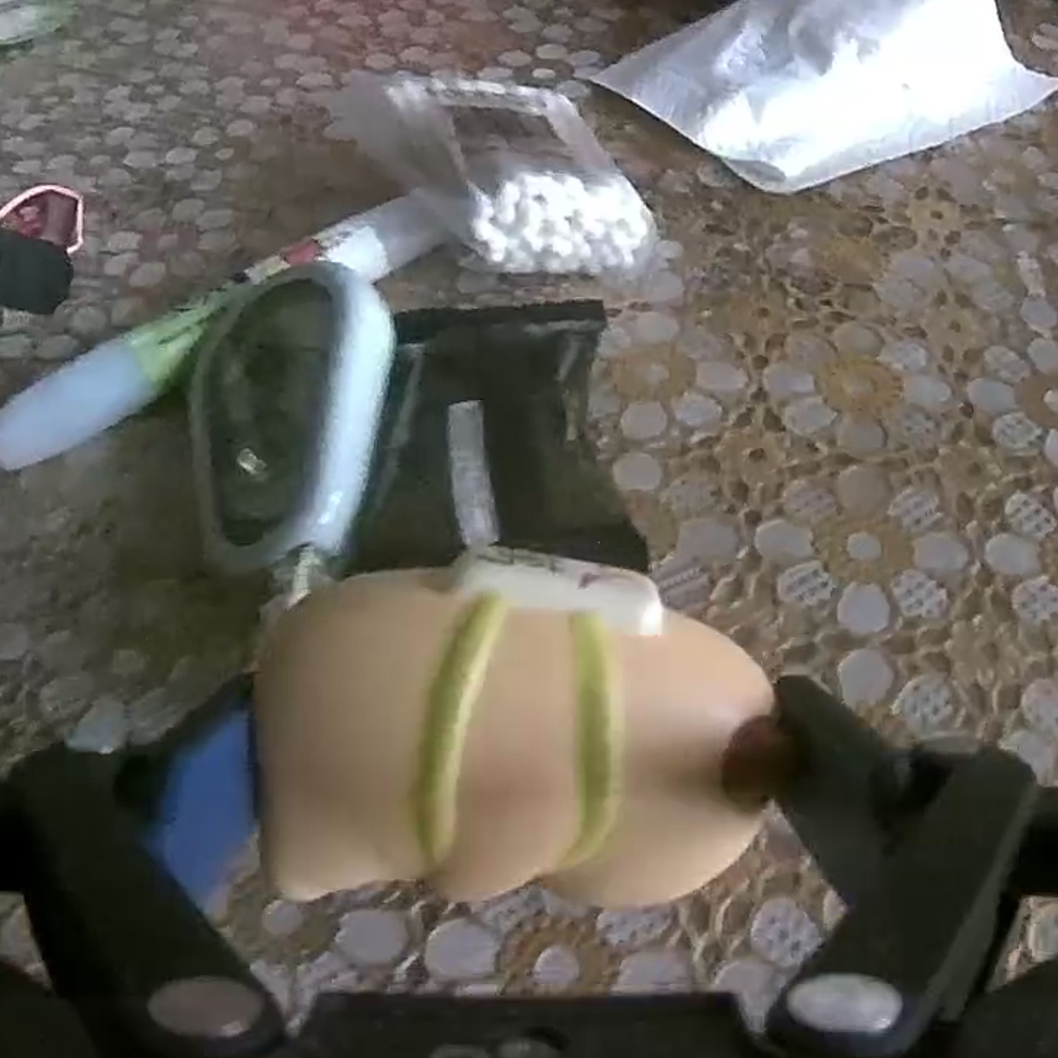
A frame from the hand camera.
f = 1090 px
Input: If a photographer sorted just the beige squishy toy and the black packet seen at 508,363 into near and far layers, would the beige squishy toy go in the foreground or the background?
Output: the foreground
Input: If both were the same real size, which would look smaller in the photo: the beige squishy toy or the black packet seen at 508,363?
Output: the black packet
